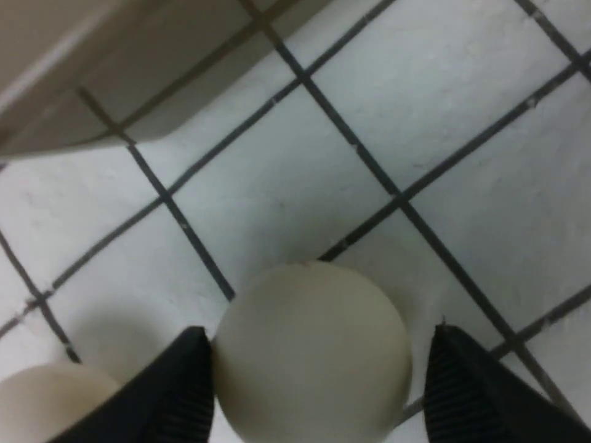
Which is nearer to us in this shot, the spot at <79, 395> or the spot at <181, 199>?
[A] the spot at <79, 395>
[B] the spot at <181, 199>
A
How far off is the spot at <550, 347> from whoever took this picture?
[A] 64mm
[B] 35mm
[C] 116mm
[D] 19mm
C
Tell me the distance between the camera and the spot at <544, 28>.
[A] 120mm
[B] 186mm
A
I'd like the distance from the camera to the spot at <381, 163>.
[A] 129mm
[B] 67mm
A
